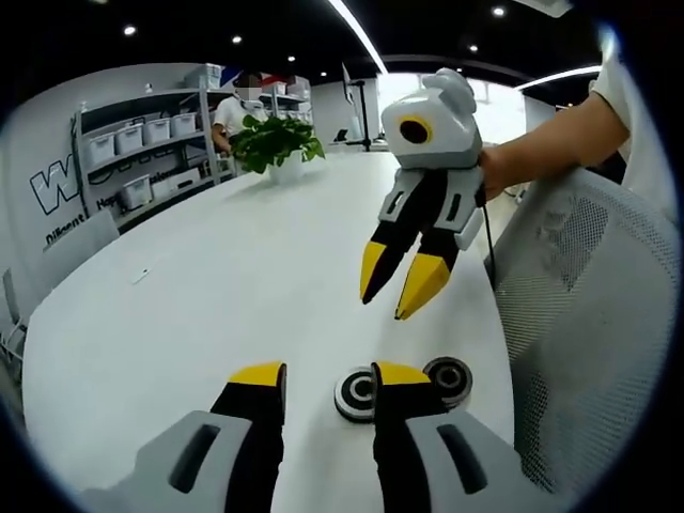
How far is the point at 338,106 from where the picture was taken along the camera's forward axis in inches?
181.63

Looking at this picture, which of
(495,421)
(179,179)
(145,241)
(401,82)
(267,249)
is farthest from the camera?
(401,82)

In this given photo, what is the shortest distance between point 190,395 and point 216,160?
8.994 ft

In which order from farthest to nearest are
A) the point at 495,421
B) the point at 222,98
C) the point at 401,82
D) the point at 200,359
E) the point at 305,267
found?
the point at 401,82
the point at 222,98
the point at 305,267
the point at 200,359
the point at 495,421

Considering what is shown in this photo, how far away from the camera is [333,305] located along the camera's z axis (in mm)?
245

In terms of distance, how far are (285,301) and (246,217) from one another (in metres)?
0.371

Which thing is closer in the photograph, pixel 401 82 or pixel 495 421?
pixel 495 421

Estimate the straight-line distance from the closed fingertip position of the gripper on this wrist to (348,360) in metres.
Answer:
0.072

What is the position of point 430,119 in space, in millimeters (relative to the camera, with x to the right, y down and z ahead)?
(66, -103, 130)

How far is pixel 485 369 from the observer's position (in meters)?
0.150

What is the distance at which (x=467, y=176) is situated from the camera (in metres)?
0.151

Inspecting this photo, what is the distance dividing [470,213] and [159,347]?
1.108 ft

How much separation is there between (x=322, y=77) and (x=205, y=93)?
400.9cm

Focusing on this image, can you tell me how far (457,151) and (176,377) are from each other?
0.321m

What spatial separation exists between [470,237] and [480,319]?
0.361ft

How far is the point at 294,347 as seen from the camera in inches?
7.78

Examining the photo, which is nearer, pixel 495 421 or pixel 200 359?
pixel 495 421

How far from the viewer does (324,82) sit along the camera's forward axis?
4416 mm

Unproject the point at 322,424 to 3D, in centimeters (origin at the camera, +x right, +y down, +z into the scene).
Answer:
(-1.2, 11.8, 13.3)

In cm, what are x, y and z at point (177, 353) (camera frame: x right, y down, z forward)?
(-17.6, 10.0, 18.7)

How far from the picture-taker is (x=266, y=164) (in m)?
0.775

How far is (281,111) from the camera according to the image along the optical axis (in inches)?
129.26

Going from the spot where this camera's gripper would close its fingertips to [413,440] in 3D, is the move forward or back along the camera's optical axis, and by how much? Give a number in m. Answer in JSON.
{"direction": "back", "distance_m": 0.067}

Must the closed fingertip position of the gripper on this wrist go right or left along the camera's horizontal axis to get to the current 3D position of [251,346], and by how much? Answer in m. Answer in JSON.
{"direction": "left", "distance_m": 0.088}

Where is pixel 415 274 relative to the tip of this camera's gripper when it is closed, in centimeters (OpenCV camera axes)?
(4.9, -5.0, 3.2)

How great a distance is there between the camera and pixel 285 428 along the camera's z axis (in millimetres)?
130
